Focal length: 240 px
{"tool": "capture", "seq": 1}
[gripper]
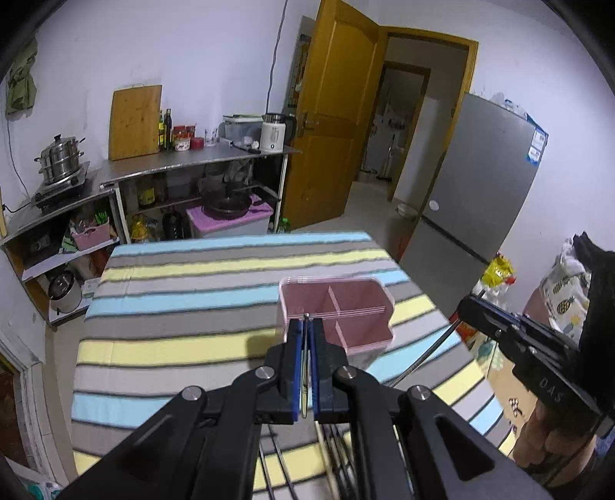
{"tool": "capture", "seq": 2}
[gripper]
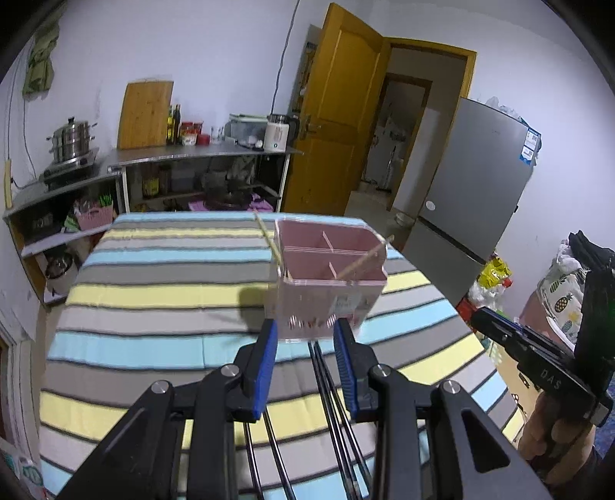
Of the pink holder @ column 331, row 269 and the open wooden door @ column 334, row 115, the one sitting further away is the open wooden door.
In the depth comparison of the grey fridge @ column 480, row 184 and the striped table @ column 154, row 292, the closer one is the striped table.
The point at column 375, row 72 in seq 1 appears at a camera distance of 142.9 cm.
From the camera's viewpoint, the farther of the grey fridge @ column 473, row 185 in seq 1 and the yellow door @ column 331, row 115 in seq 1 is the yellow door.
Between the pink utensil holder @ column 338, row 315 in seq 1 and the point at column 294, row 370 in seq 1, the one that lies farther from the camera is the pink utensil holder @ column 338, row 315 in seq 1.
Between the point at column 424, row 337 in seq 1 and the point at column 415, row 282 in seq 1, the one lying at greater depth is the point at column 415, row 282 in seq 1.
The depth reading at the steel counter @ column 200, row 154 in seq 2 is 103.7 cm.
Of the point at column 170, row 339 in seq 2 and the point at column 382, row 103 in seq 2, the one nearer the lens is the point at column 170, row 339 in seq 2.
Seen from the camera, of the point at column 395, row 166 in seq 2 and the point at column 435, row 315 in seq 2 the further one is the point at column 395, row 166 in seq 2.
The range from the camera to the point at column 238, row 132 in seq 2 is 136.7 cm.
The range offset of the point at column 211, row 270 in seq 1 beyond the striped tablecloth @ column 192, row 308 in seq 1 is 8.9 cm.
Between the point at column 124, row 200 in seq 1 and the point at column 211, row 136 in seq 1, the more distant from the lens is the point at column 211, row 136 in seq 1.
